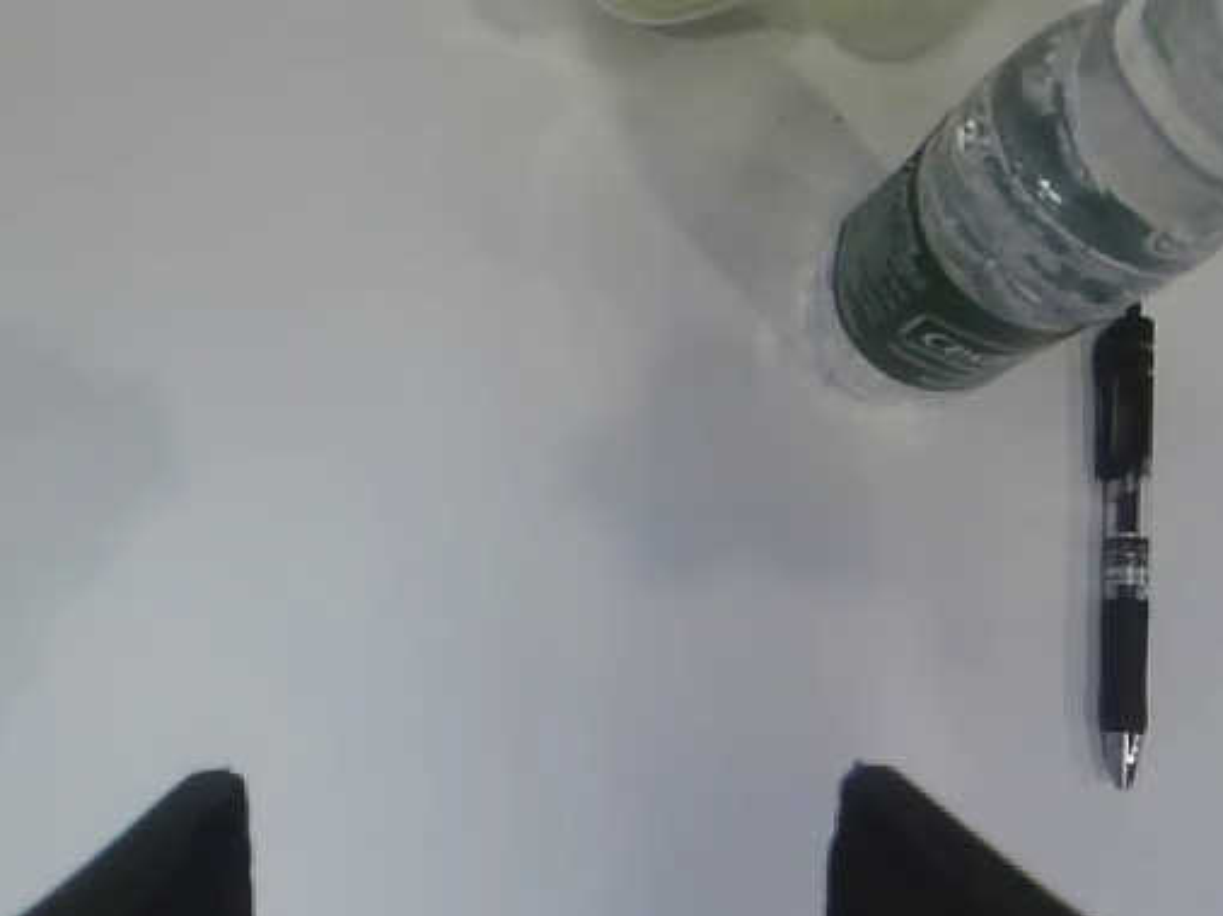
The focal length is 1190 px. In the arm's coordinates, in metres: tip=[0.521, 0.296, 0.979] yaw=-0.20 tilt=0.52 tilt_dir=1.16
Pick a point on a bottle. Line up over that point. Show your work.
Bottle: at (1125, 143)
Where the gripper would land: (438, 760)
Gap right in the image ≈ 0.119 m
Gap up in the image ≈ 0.120 m
Image right, in the arm's axes = (cos(yaw), sin(yaw)) = (cos(-0.20), sin(-0.20)) = (0.980, -0.199)
Image up, in the arm's axes = (-sin(yaw), cos(yaw)) = (0.199, 0.980)
Move = gap right × image right + gap up × image up = 0.119 × (0.980, -0.199) + 0.120 × (0.199, 0.980) = (0.140, 0.094) m
Target = tip + move = (0.521, 0.296) + (0.140, 0.094) = (0.661, 0.390) m
Distance to move = √(0.140² + 0.094²) = 0.169 m
Lined up before moving (within 0.02 m)? 0.169 ≥ 0.02, so no
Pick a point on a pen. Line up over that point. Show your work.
Pen: at (1125, 351)
Where the gripper would land: (438, 760)
Gap right in the image ≈ 0.199 m
Gap up in the image ≈ 0.121 m
Image right, in the arm's axes = (cos(yaw), sin(yaw)) = (cos(-0.20), sin(-0.20)) = (0.980, -0.199)
Image up, in the arm's axes = (-sin(yaw), cos(yaw)) = (0.199, 0.980)
Move = gap right × image right + gap up × image up = 0.199 × (0.980, -0.199) + 0.121 × (0.199, 0.980) = (0.219, 0.079) m
Target = tip + move = (0.521, 0.296) + (0.219, 0.079) = (0.740, 0.375) m
Distance to move = √(0.219² + 0.079²) = 0.233 m
Lined up before moving (within 0.02 m)? 0.233 ≥ 0.02, so no
